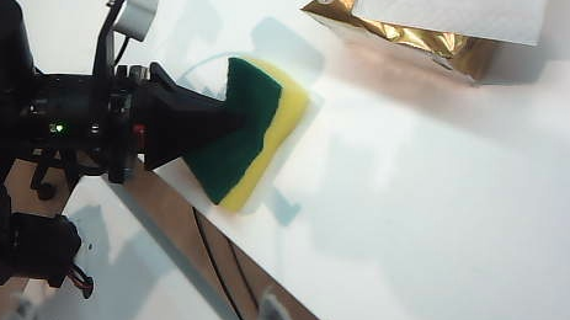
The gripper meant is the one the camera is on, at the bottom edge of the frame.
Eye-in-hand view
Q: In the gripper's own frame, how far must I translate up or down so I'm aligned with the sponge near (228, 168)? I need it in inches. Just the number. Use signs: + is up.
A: -7.6
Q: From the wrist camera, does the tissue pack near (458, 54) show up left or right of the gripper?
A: right
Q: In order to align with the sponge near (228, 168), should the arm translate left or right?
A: right
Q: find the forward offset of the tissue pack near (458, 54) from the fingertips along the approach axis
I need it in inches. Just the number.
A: 7.4
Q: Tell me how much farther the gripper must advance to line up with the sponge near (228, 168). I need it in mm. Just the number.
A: 267
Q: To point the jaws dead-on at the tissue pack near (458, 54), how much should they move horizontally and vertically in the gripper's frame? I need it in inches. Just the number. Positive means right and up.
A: 5.2, -2.0
